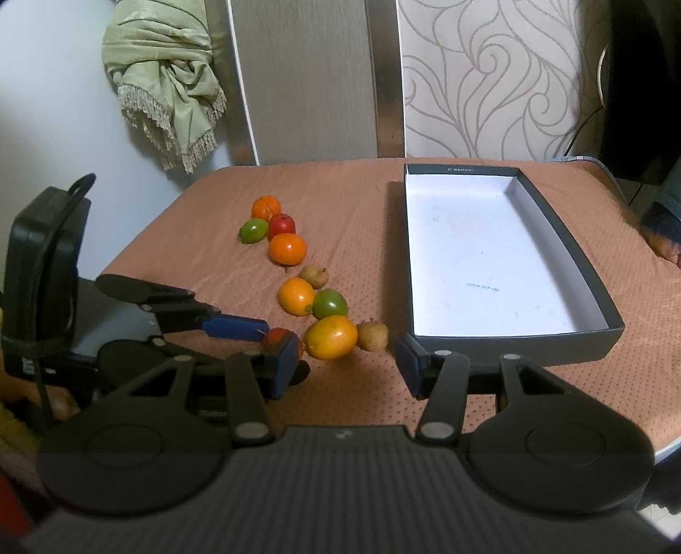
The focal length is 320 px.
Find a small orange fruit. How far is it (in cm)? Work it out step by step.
Pixel: (266, 206)
Endpoints: (251, 208), (280, 208)
Apparent size = 280 - 251 = 29 px
True size ~ 3.9 cm
Distance from the camera = focal length * true size / apparent size = 320 * 3.9 / 29 = 43.0 cm
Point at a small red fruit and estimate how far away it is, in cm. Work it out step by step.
Pixel: (280, 223)
Endpoints: (268, 228), (294, 221)
Apparent size = sqrt((294 - 268)**2 + (228 - 221)**2) = 27 px
True size ~ 3.1 cm
Distance from the camera = focal length * true size / apparent size = 320 * 3.1 / 27 = 36.7 cm
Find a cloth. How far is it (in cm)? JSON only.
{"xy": [157, 54], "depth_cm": 42.3}
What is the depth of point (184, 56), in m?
0.464
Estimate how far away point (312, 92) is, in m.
0.576
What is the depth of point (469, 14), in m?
0.458
